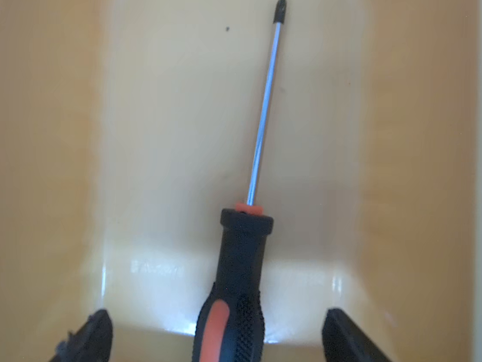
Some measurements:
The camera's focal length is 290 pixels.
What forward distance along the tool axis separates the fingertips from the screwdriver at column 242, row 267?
It's 3.6 cm.
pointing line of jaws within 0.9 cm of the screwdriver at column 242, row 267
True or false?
False.
